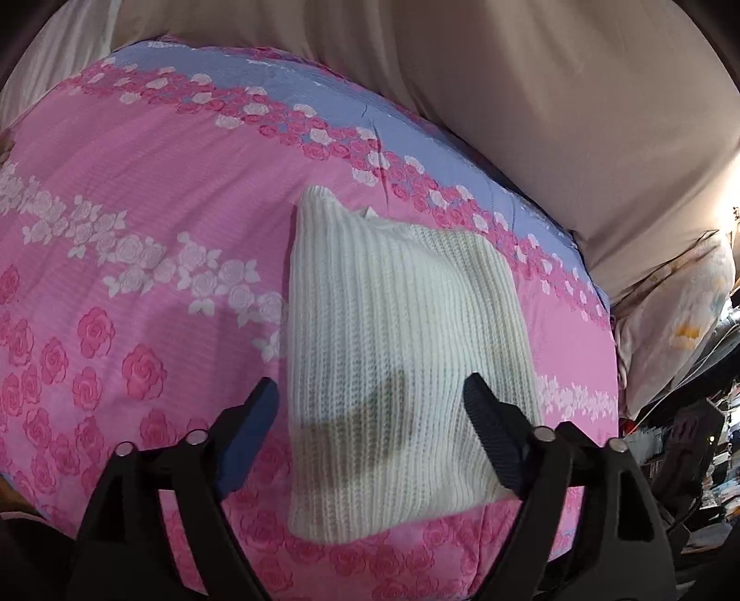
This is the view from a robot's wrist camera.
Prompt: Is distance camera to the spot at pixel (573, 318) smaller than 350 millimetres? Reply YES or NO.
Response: NO

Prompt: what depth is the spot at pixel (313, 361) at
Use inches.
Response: 6.3 inches

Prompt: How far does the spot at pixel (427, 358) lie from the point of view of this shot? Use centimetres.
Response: 17.5 centimetres

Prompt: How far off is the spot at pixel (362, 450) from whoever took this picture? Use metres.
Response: 0.144 metres

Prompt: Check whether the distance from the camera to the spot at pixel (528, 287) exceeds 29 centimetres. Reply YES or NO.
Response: YES

